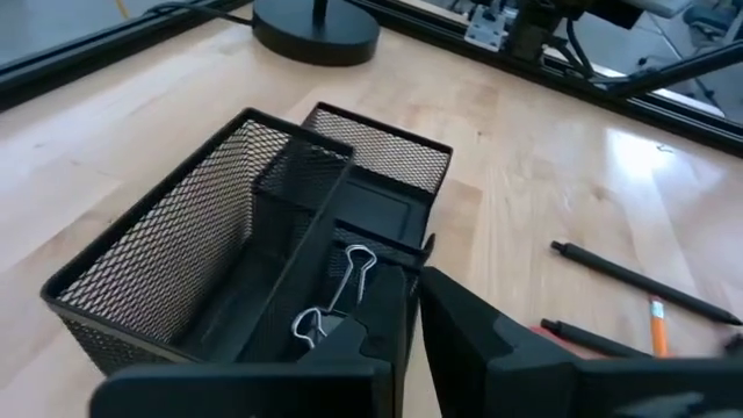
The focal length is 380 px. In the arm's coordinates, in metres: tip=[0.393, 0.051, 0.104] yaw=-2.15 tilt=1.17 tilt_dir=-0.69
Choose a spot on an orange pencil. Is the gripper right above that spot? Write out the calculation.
Orange pencil: at (656, 305)
Going straight down, the gripper lands at: (342, 404)
Error right in the image ≈ 0.210 m
Error up in the image ≈ 0.073 m
Image right, in the arm's axes = (cos(yaw), sin(yaw)) = (cos(-2.15), sin(-2.15)) = (-0.547, -0.837)
Image up, in the arm's axes = (-sin(yaw), cos(yaw)) = (0.837, -0.547)
Move = error right * image right + error up * image up = 0.210 * (-0.547, -0.837) + 0.073 * (0.837, -0.547) = (-0.054, -0.216) m
New position = tip + move = (0.393, 0.051) + (-0.054, -0.216) = (0.339, -0.165) m
Length of the move = sqrt((-0.054)^2 + (-0.216)^2) = 0.223 m
Lined up (within 0.02 m)? 0.223 >= 0.02, so no
